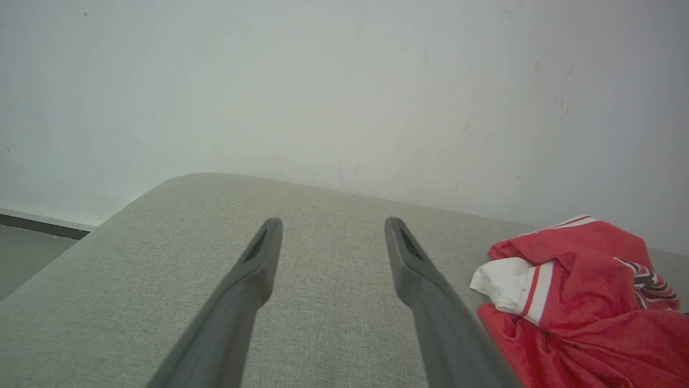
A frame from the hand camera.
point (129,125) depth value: 58 centimetres
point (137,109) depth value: 56 centimetres
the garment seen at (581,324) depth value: 19 centimetres
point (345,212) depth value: 39 centimetres
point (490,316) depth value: 23 centimetres
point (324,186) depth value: 62 centimetres
